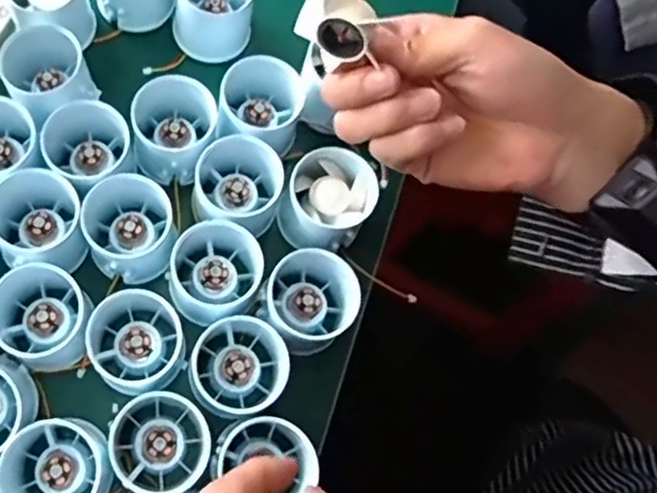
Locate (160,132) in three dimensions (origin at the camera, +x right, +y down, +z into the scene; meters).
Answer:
(-0.109, -0.074, 0.398)

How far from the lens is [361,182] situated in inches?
15.90

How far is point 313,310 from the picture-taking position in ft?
1.247

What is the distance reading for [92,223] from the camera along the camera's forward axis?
381 mm

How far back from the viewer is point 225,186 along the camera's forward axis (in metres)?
0.396

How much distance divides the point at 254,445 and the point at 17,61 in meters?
0.283

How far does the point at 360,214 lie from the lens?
15.42 inches

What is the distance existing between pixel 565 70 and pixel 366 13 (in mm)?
108

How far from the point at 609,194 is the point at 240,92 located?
22.8 centimetres

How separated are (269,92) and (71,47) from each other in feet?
0.433

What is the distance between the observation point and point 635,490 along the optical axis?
0.547 metres

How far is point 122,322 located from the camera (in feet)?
1.234

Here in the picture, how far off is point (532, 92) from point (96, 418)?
294 mm

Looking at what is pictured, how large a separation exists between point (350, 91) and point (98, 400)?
0.230m

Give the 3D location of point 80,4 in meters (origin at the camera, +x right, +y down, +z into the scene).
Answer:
(-0.167, -0.164, 0.407)

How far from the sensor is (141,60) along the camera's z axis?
0.451 m

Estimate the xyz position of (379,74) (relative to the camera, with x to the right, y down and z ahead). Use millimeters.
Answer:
(22, -81, 308)

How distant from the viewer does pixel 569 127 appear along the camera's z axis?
338mm
